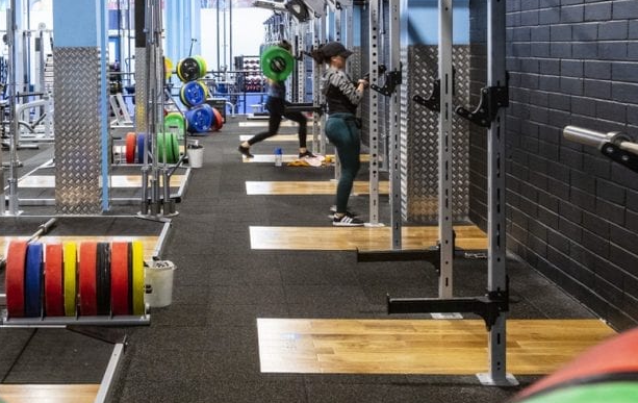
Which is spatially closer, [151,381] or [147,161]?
[151,381]

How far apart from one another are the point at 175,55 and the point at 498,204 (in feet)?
50.9

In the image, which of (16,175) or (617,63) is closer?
(617,63)

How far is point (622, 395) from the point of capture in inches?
32.9

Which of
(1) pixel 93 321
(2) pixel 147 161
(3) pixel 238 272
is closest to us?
(1) pixel 93 321

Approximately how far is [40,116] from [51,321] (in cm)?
1224

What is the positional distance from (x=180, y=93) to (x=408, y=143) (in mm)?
8721

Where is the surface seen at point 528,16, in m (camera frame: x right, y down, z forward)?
(1.30, -1.15, 6.60)

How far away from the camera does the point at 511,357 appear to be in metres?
4.70

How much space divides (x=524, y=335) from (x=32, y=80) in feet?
67.0

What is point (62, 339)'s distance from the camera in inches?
195

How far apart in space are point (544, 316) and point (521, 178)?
5.11ft

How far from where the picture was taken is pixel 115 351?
4.69m

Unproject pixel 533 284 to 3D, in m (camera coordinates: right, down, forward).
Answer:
(1.25, 0.49, 6.16)

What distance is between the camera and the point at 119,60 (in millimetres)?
16283

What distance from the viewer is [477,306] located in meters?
4.30

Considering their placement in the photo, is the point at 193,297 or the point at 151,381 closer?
the point at 151,381

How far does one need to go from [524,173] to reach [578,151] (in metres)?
1.10

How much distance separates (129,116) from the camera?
19.1 m

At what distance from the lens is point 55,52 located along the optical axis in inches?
342

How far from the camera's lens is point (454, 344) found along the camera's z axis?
4966 millimetres

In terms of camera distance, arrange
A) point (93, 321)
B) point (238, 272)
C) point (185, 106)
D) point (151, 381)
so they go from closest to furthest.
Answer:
1. point (151, 381)
2. point (93, 321)
3. point (238, 272)
4. point (185, 106)

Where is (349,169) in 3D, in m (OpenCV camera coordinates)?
(0.23, -0.24, 8.01)
